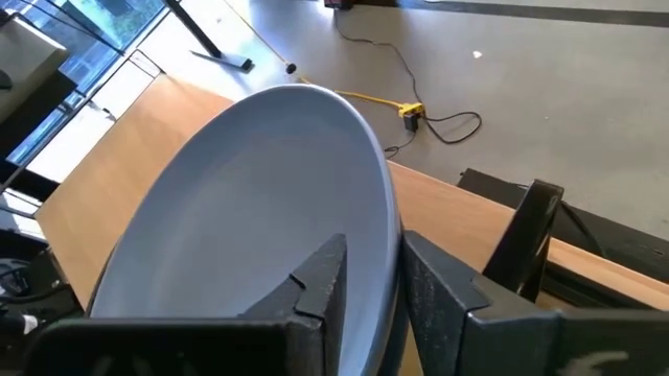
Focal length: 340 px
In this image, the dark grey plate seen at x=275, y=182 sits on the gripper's left.
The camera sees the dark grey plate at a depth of 19.0 cm.
